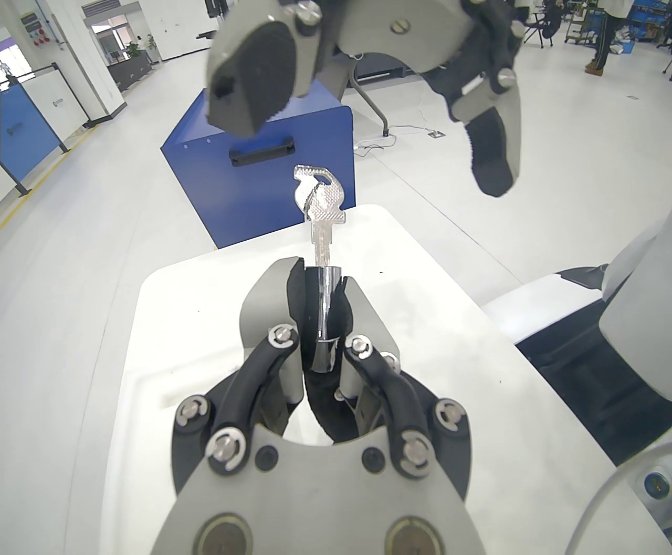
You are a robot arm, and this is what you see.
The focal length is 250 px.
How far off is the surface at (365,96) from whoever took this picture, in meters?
2.126
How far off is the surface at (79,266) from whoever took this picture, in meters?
1.669
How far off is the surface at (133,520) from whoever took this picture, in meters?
0.251
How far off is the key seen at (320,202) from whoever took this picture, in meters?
0.124
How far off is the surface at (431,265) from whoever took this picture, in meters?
0.479
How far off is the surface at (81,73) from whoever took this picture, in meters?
3.803
